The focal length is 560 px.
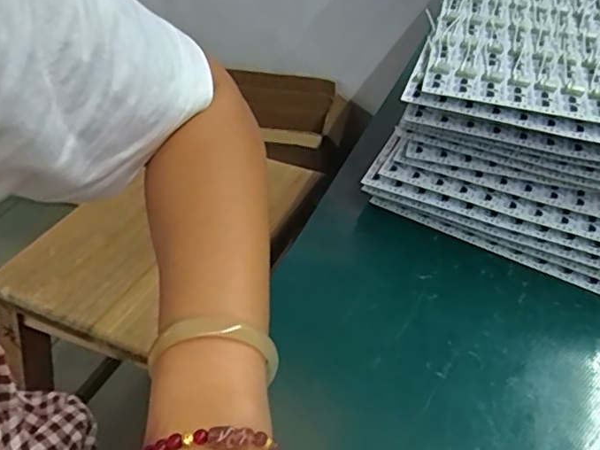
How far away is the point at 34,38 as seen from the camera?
249mm

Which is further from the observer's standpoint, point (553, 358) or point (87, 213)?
point (87, 213)

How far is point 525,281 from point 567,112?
0.12 meters

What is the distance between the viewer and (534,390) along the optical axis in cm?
31.8

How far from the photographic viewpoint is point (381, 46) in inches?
56.28

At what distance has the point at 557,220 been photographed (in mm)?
375

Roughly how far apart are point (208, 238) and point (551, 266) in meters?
0.24

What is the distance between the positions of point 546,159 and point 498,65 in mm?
77

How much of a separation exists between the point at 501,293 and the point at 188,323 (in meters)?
0.21

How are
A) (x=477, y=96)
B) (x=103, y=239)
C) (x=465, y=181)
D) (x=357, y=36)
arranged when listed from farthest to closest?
(x=357, y=36) > (x=103, y=239) > (x=465, y=181) > (x=477, y=96)

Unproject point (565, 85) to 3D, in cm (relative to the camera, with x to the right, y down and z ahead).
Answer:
(18.4, -9.7, 36.9)

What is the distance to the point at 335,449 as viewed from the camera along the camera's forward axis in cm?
29.0

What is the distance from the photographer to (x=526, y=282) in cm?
38.0

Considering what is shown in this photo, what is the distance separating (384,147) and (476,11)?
0.15 metres

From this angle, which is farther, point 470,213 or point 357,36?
point 357,36

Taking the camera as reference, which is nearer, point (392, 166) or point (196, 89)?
point (196, 89)

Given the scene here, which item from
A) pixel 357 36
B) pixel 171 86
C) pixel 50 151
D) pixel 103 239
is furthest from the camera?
pixel 357 36

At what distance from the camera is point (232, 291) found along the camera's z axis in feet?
0.94

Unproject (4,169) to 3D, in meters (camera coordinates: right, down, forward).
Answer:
(-0.136, -0.026, 0.275)

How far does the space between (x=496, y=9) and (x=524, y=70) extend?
4.16 inches

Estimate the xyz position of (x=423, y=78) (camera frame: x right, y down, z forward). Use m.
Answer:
(0.086, -0.102, 0.377)

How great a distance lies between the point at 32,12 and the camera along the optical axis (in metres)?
0.24

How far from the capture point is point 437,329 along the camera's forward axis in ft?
1.14
